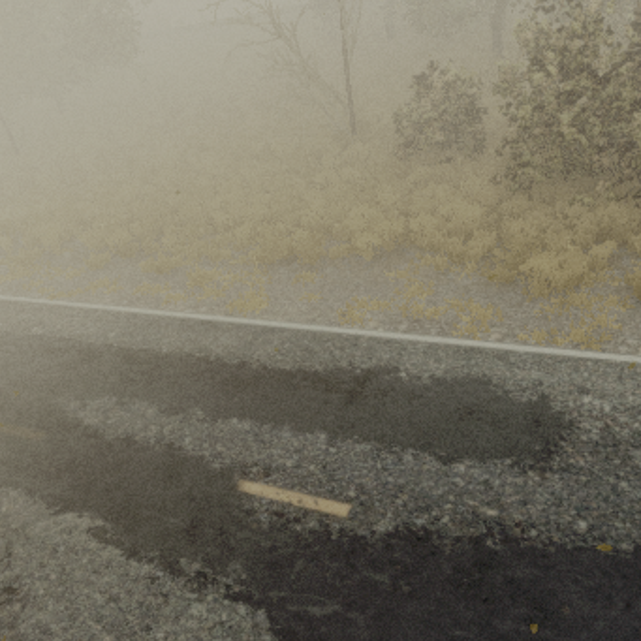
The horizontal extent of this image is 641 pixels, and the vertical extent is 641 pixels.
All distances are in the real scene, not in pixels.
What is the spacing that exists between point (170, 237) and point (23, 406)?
19.6 feet

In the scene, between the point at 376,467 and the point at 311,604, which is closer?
the point at 311,604

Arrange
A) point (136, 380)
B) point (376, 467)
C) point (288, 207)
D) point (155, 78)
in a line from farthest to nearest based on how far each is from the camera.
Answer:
1. point (155, 78)
2. point (288, 207)
3. point (136, 380)
4. point (376, 467)

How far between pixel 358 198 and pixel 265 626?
1051cm

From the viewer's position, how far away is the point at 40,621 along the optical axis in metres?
6.06

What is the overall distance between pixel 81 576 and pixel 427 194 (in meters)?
10.9

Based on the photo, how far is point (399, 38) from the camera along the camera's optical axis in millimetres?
28939

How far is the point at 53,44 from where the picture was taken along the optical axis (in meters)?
23.7

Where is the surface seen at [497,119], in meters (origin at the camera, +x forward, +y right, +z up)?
(17.45, 4.71, 5.30)

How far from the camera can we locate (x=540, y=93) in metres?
11.8

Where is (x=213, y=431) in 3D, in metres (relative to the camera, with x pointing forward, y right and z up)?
(8.23, -1.52, -1.58)

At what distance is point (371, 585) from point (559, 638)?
1.75 meters

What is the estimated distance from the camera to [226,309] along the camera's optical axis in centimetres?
1159

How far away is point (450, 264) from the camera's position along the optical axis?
1167 cm

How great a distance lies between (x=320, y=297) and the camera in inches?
448

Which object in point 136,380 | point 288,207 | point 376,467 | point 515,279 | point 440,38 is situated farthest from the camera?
point 440,38

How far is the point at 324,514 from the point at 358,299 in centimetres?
506

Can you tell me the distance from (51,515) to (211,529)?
2.26 meters

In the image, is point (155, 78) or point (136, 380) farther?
point (155, 78)

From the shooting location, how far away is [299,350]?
9697mm

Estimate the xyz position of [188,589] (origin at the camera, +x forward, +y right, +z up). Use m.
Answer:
(6.10, -1.43, -2.91)

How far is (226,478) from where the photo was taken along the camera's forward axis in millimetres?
7400

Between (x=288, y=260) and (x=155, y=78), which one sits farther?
(x=155, y=78)
